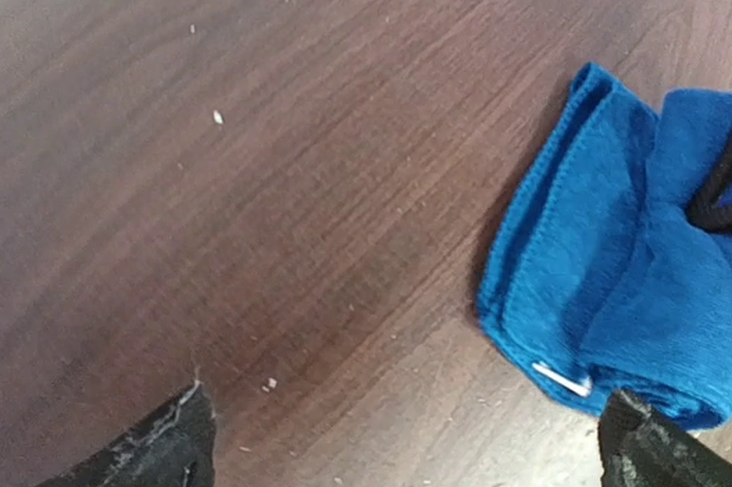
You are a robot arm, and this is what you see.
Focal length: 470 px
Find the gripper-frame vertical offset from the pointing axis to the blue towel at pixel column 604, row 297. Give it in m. down by 0.032 metres
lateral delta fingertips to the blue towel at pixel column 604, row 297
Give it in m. right by 0.083 metres
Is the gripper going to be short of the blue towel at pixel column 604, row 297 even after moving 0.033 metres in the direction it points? yep
